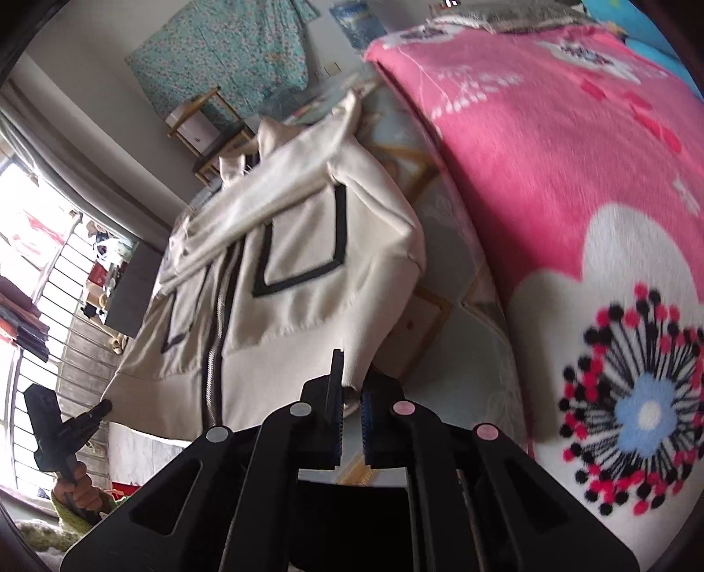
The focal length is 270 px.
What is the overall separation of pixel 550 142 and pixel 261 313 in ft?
1.031

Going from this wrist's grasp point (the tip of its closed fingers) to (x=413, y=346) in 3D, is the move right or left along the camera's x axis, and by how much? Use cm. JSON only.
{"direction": "right", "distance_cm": 4.1}

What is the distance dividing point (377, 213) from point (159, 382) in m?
0.364

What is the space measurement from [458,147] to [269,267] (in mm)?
246

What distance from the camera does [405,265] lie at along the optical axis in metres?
0.159

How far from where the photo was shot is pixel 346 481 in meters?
0.156

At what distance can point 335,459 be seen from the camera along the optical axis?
0.220 ft

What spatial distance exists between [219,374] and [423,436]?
9.58 inches

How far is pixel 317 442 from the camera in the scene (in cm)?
7.0

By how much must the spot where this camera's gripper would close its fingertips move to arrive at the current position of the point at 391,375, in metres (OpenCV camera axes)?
(0.027, 0.019, 0.041)

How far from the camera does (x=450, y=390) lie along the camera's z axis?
148 millimetres

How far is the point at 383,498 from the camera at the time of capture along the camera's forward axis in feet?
0.460

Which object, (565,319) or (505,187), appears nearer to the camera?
(565,319)

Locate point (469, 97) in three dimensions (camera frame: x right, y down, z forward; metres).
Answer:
(0.145, -0.233, 0.240)

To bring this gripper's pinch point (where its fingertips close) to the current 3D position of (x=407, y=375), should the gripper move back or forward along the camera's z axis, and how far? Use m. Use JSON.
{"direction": "forward", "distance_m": 0.036}

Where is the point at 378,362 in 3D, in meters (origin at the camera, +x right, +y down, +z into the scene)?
(0.020, 0.048, 0.179)

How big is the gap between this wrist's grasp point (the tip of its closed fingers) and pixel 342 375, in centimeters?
2.7

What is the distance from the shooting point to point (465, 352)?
15.5 centimetres

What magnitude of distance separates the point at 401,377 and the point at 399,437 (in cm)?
9.7

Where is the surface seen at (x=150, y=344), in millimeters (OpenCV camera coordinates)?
(-338, 90, 366)

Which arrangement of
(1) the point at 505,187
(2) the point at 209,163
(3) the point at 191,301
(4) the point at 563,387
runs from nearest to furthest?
(4) the point at 563,387 < (1) the point at 505,187 < (3) the point at 191,301 < (2) the point at 209,163

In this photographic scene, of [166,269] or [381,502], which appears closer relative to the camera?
[381,502]

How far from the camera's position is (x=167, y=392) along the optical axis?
28.5cm

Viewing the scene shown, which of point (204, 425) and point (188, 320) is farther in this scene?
point (188, 320)

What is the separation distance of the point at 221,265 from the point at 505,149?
37.7 cm

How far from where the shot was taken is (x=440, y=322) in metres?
0.171

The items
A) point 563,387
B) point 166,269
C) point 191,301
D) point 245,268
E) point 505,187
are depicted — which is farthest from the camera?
point 166,269
